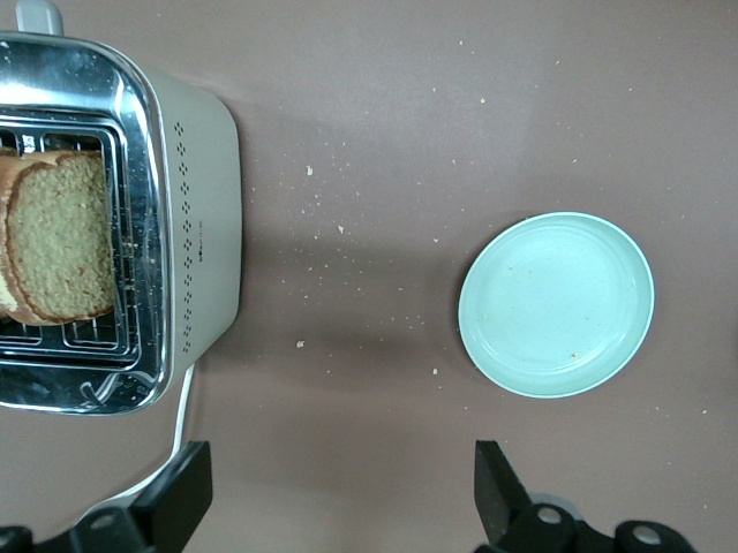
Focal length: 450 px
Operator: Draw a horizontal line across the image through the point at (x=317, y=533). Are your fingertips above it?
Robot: Yes.
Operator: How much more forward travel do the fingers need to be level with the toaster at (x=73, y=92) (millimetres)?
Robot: Approximately 108 mm.
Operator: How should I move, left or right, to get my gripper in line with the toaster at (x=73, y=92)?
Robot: Pretty sure it's left.
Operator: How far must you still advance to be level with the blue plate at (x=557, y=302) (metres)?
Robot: Roughly 0.308 m ahead of the tips.
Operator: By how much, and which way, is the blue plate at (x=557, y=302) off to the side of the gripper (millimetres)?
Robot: Should be 205 mm right.
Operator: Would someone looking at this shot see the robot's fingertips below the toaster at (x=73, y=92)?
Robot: Yes.
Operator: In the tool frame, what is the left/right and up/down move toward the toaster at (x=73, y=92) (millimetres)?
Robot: Go 165 mm left and 164 mm up.
